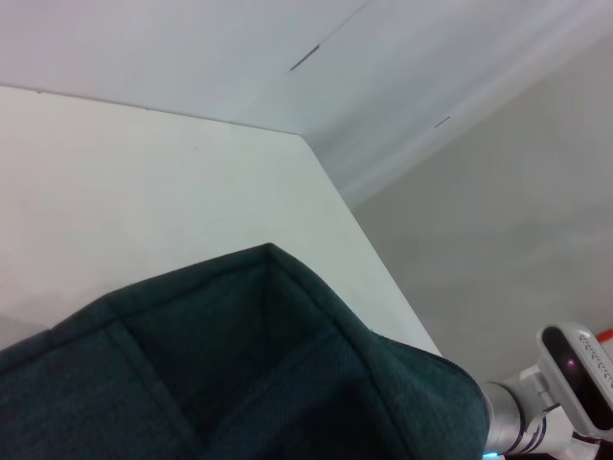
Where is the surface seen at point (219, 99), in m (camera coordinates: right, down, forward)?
(-0.089, -0.147, 0.644)

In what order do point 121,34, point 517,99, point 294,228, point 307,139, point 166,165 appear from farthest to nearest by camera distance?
point 517,99 > point 307,139 > point 294,228 > point 166,165 > point 121,34

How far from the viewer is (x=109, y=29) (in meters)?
0.444

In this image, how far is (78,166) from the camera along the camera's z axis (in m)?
0.464

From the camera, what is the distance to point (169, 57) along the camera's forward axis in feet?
1.700

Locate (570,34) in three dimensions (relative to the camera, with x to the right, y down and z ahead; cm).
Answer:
(52.3, -38.5, 114.1)

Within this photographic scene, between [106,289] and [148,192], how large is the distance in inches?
5.09

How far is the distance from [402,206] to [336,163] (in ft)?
1.661

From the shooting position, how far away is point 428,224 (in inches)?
62.47

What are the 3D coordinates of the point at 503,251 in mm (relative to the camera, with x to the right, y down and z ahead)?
(535, 50, 1547)

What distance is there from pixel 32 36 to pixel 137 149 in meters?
0.149

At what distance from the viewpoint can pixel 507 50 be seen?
1.021 metres

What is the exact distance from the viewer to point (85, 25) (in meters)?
0.426

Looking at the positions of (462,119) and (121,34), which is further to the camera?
(462,119)

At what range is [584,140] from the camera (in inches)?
55.70

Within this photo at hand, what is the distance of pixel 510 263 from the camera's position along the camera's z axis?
154.9cm

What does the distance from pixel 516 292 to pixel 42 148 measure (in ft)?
4.526

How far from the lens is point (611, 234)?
4.772 feet

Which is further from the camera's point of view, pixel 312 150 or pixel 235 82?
pixel 312 150

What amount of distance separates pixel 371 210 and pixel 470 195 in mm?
268

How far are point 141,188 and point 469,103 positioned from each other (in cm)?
90.7

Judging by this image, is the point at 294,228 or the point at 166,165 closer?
the point at 166,165

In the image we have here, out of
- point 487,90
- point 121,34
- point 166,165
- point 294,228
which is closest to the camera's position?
point 121,34
